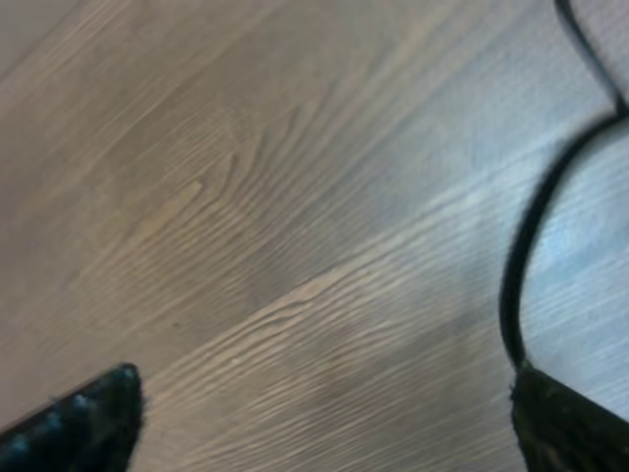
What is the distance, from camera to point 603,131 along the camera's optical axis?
0.246 m

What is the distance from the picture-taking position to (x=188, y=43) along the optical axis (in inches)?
15.08

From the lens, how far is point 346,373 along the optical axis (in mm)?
285

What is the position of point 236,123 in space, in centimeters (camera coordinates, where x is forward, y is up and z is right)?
(35.0, 9.1, -6.3)

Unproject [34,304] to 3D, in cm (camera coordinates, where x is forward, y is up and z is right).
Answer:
(41.0, -6.5, -26.4)

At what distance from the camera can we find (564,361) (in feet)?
0.776

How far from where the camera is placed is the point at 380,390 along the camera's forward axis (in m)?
0.274

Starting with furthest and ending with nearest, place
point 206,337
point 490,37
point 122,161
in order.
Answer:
point 122,161, point 206,337, point 490,37

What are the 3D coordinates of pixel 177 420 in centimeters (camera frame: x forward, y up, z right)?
(33.0, -14.1, -10.5)

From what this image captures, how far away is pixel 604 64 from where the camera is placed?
0.822 ft

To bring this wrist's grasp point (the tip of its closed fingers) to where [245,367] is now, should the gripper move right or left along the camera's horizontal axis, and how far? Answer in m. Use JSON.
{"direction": "left", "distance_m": 0.053}

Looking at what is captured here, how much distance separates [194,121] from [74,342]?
22.2 cm

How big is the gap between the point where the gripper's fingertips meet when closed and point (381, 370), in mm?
193

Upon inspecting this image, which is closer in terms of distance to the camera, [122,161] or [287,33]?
[287,33]

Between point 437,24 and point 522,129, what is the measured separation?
3.88 inches

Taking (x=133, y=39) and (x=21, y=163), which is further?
(x=21, y=163)

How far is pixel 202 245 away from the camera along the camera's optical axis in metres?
0.345

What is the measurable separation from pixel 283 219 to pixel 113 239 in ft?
0.552

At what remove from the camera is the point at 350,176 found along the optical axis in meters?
0.304

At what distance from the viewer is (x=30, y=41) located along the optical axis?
46.2 cm

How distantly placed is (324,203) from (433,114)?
0.319 ft

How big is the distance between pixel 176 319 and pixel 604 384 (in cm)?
29.6

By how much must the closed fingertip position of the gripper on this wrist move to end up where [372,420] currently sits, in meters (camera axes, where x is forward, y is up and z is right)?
(0.178, -0.085, 0.035)

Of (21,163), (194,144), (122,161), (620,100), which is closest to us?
(620,100)

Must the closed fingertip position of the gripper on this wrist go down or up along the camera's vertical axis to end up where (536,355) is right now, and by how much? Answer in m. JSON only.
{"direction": "down", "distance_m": 0.036}

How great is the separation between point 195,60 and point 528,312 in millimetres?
331
